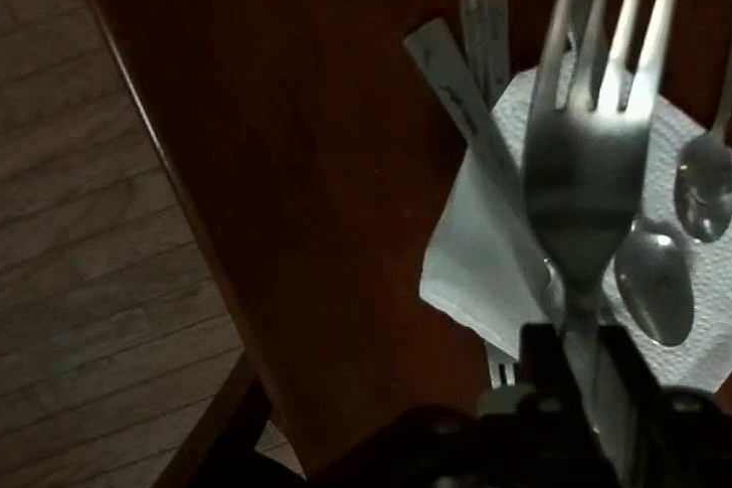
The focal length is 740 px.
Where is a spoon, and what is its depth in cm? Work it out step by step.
Position in the image: (652, 271)
Endpoints: (619, 290), (688, 275)
Span in pixels = √((688 − 619)² + (290 − 275)²) = 71 px
True span ≈ 3.1 cm
Distance = focal length × true span ÷ span in pixels = 740 × 3.1 ÷ 71 = 32.3 cm
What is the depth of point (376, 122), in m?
0.322
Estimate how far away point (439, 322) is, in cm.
34.4
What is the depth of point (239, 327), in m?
0.343
